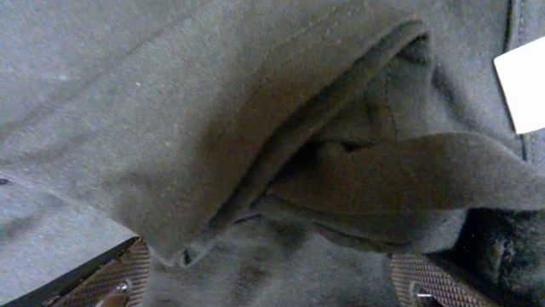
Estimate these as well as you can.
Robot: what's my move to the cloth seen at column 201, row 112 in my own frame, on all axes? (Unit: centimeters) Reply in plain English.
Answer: Estimate: 2.6 cm to the left, 4.1 cm up and 3.0 cm forward.
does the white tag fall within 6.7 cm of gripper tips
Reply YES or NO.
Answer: NO.
